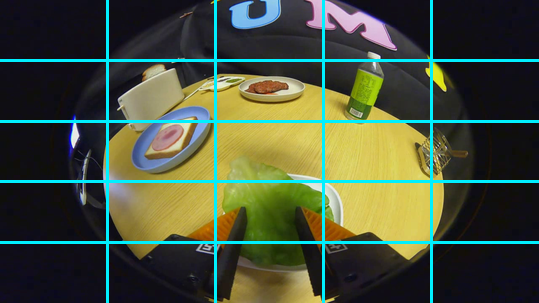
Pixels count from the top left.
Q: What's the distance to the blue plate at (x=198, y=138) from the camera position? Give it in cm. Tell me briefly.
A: The blue plate at (x=198, y=138) sits 20.9 centimetres from the camera.
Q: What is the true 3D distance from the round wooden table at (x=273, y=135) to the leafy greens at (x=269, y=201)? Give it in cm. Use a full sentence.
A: A string stretched from the round wooden table at (x=273, y=135) to the leafy greens at (x=269, y=201) would measure 14.7 centimetres.
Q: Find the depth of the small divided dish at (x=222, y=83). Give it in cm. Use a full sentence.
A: The distance from the camera to the small divided dish at (x=222, y=83) comes out to 44.3 centimetres.
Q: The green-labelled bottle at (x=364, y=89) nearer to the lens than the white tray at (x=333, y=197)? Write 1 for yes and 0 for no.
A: 0
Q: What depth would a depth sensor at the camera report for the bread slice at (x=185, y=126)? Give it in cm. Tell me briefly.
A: The bread slice at (x=185, y=126) sits 24.3 centimetres from the camera.
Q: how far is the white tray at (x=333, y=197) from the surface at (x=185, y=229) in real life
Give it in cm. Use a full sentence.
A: As the crow flies, the surface at (x=185, y=229) to the white tray at (x=333, y=197) is 19.5 centimetres.
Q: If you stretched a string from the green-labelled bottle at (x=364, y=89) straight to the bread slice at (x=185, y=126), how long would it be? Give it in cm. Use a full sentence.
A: Going straight from the green-labelled bottle at (x=364, y=89) to the bread slice at (x=185, y=126) covers 38.6 centimetres.
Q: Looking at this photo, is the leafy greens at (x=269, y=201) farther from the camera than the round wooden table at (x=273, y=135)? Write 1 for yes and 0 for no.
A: 0
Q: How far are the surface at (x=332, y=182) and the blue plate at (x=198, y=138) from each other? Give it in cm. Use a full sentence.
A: The estimated distance from the blue plate at (x=198, y=138) to the surface at (x=332, y=182) is 22.5 centimetres.
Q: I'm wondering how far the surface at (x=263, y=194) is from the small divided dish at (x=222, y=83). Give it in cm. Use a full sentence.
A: The real-world distance between the small divided dish at (x=222, y=83) and the surface at (x=263, y=194) is approximately 51.6 centimetres.
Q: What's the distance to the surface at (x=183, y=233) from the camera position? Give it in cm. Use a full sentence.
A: The z-distance from the camera to the surface at (x=183, y=233) is 12.2 centimetres.
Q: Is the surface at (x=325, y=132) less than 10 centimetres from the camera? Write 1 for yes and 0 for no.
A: 0
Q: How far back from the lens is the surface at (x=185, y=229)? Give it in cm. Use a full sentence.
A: The picture puts the surface at (x=185, y=229) at a depth of 12.6 centimetres.
